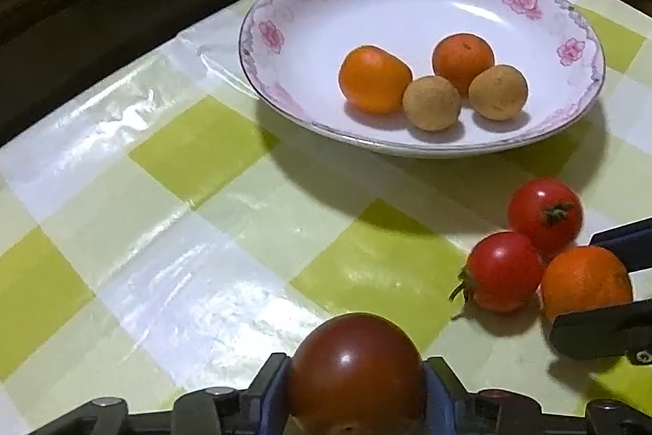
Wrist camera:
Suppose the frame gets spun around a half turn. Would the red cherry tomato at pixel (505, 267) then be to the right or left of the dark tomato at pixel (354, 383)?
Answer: left
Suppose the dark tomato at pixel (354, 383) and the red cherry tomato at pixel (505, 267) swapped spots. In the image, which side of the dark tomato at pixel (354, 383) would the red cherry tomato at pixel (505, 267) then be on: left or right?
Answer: left
